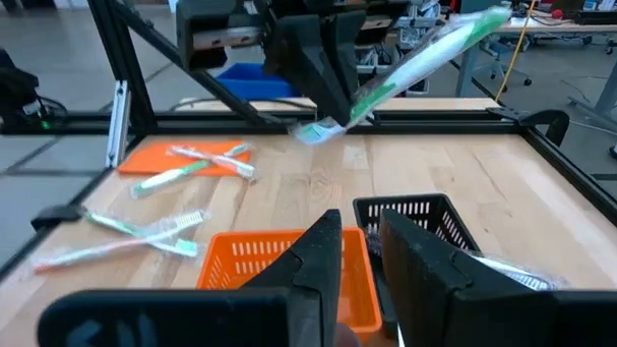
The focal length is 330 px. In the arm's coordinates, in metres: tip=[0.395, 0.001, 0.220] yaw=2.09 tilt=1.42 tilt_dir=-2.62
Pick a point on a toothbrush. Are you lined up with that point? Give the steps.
Toothbrush: pixel (188, 220)
Where the gripper would land, going straight down: below the picture
Error right in the picture ~ -0.183 m
Error up in the picture ~ 0.228 m
Picture right, in the arm's axes = (cos(yaw), sin(yaw)) = (cos(2.09), sin(2.09)) = (-0.496, 0.868)
Picture up, in the arm's axes = (-sin(yaw), cos(yaw)) = (-0.868, -0.496)
Move = error right * picture right + error up * picture up = -0.183 * (-0.496, 0.868) + 0.228 * (-0.868, -0.496) = (-0.107, -0.272) m
New position = tip + move = (0.395, 0.001) + (-0.107, -0.272) = (0.288, -0.271) m
Length of the move = sqrt((-0.107)**2 + (-0.272)**2) = 0.292 m
Lined up (within 0.02 m)? 0.292 >= 0.02, so no
